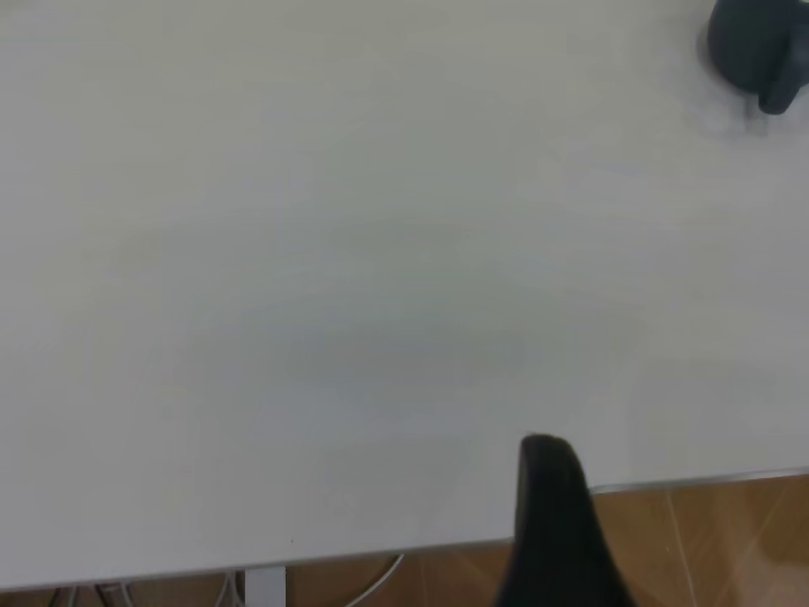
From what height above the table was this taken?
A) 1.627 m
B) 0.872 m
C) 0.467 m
C
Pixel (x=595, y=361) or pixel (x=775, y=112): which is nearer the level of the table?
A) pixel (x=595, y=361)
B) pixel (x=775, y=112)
A
